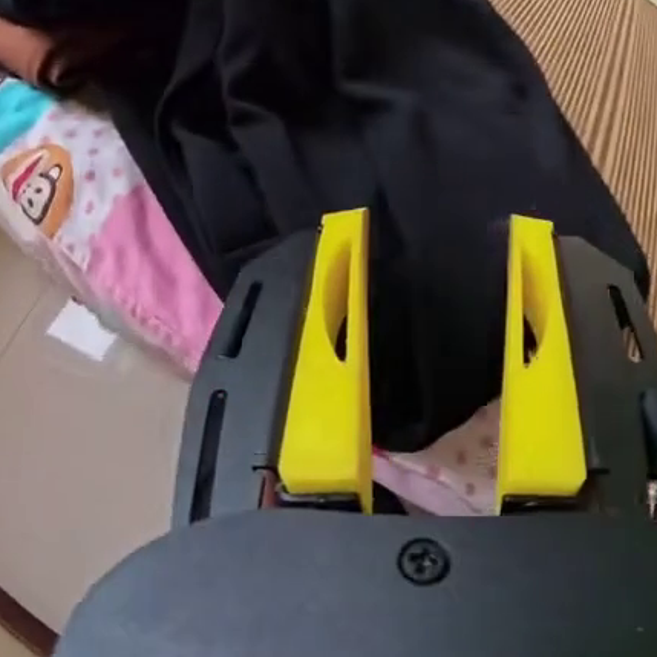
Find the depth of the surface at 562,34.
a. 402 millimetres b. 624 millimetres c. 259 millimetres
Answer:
a
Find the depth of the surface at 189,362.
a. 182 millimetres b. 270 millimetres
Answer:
b
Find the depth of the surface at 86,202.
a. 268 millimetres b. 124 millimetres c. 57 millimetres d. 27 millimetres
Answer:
a
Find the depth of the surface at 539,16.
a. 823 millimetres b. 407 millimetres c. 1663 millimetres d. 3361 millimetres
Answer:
b
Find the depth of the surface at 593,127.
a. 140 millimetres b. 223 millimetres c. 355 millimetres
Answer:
c
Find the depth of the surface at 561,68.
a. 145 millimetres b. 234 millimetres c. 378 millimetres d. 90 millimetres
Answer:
c
